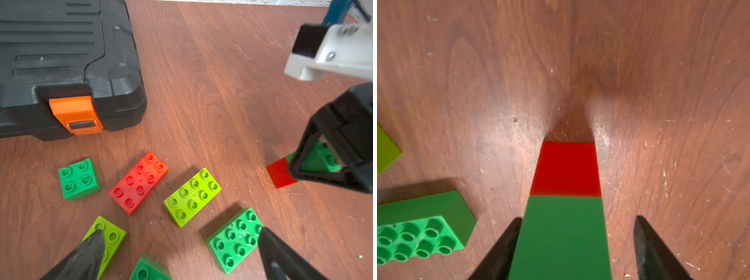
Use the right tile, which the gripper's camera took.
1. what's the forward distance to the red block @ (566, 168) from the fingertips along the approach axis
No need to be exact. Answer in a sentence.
For the fingertips to be even with the red block @ (566, 168), the arm must advance 16 millimetres.
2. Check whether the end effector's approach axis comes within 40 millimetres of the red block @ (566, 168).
yes
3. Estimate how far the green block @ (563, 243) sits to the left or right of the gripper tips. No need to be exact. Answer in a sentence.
In the left-right direction, the green block @ (563, 243) is displaced from the claw by 6 millimetres to the left.
